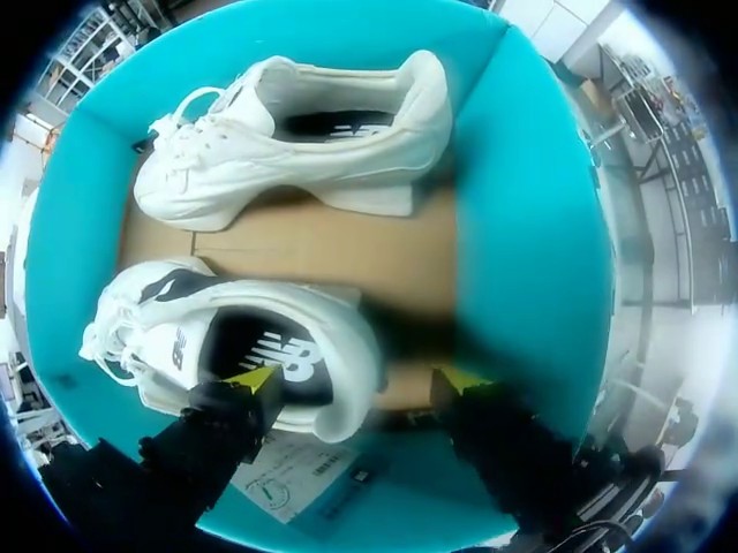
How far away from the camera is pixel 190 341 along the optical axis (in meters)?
0.105

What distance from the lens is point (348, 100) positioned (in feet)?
0.476

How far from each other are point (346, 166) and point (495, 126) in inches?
4.16

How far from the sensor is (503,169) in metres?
0.122

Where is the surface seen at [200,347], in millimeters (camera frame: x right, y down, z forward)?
(-85, 36, 105)

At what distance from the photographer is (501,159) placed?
0.402ft

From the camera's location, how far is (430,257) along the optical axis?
0.662 feet

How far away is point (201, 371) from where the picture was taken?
0.103m

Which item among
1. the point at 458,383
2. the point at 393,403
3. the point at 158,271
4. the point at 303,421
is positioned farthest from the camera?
the point at 393,403

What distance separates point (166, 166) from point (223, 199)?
0.196 feet

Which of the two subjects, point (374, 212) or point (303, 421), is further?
point (374, 212)

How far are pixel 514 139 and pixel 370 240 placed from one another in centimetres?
13.7

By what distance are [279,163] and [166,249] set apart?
0.603 ft

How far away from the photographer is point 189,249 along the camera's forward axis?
198 millimetres

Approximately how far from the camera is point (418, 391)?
0.650 ft

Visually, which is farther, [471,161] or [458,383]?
[471,161]

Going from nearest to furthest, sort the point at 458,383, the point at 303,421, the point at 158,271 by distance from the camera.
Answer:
the point at 458,383
the point at 303,421
the point at 158,271

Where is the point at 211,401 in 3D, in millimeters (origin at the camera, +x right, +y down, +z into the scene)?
(-51, 41, 64)

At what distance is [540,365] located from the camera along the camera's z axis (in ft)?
0.289

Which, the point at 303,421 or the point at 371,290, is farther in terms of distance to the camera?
the point at 371,290

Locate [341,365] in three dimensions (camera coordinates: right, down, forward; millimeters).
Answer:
(-8, 33, 90)

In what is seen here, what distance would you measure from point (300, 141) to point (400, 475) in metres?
0.240

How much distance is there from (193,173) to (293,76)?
0.089m
